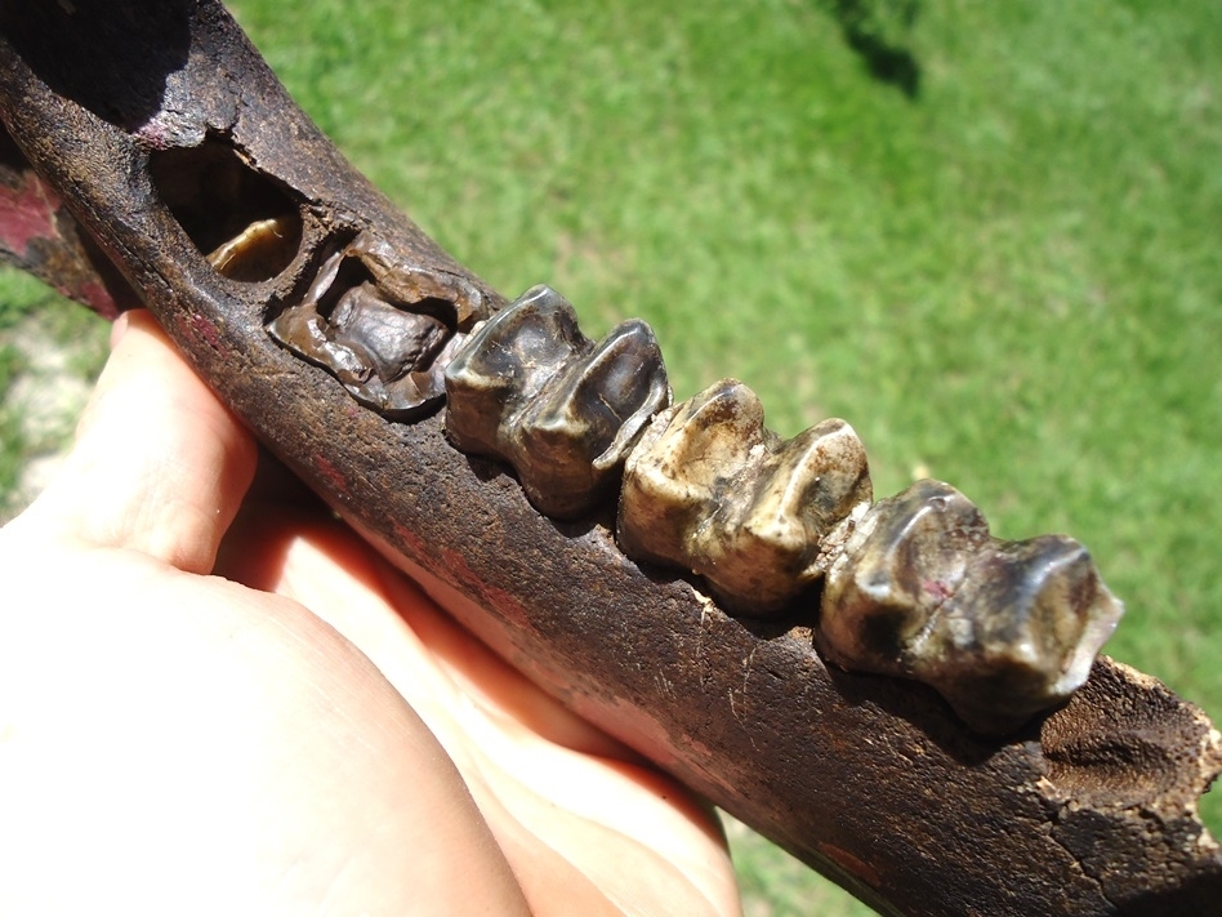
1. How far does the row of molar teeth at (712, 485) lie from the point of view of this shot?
Its depth is about 12.9 cm.
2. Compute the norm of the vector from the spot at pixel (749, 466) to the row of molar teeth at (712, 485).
Approximately 0.4 cm.
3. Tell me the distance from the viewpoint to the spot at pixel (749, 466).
About 13.0 cm.
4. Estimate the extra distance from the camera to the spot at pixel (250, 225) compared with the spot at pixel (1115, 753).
About 2.8 cm.
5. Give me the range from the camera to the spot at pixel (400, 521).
14.7 cm from the camera.
